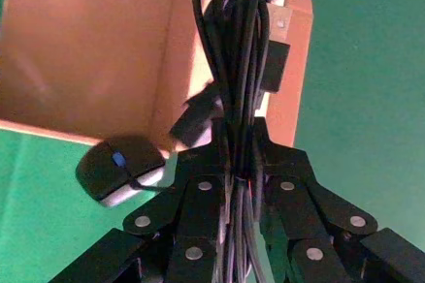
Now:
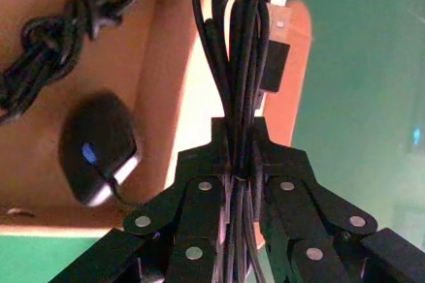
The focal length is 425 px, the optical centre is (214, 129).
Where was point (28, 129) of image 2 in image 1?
[85, 80]
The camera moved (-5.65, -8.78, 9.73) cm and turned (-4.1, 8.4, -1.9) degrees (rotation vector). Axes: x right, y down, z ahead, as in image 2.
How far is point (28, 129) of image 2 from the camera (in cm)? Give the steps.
Match in image 1: (85, 80)
Lens distortion: small
Corrected for the turn = (85, 80) rotated by (4.1, -8.4, 1.9) degrees = (14, 39)
Disparity in y = 39 - 129 = -90 px
Pixels from centre = 39 - 129 = -90 px
Depth = (focal length * move down - pixels from centre * move ahead) / disparity = (425 * (-8.78) - (-90) * 9.73) / (-90) = (-3731.5 - (-875.7)) / (-90) = -2855.8 / (-90) = 31.7 cm
